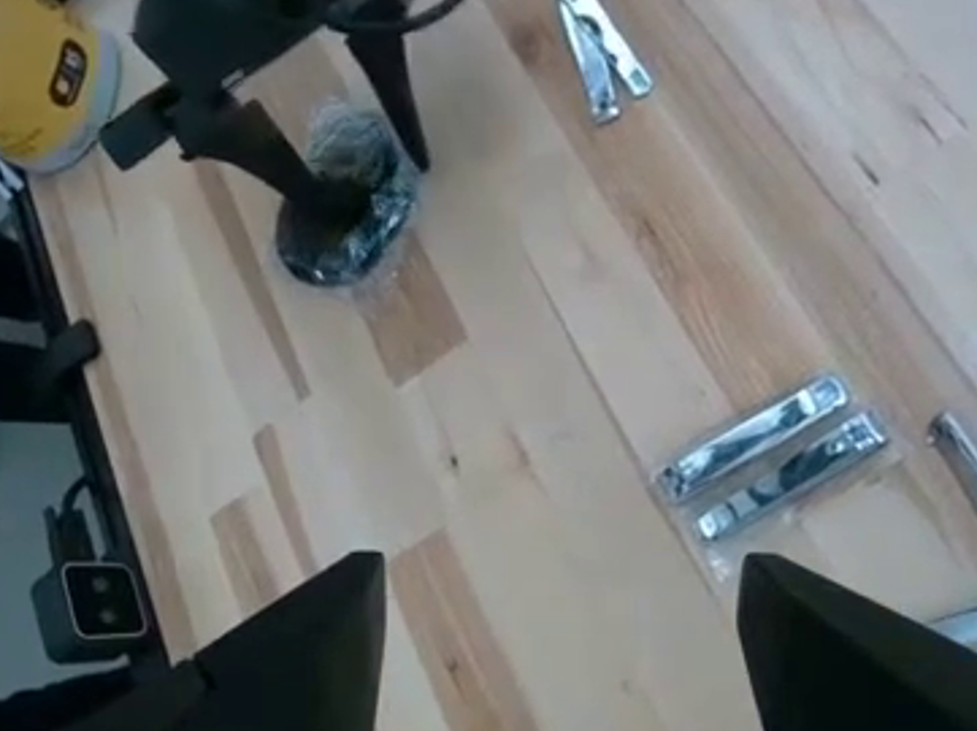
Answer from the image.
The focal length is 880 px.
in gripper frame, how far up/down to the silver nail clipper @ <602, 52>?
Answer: up by 0.080 meters
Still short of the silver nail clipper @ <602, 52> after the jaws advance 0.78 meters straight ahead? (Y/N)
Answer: N
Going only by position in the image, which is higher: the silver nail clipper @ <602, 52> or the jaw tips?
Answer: the silver nail clipper @ <602, 52>
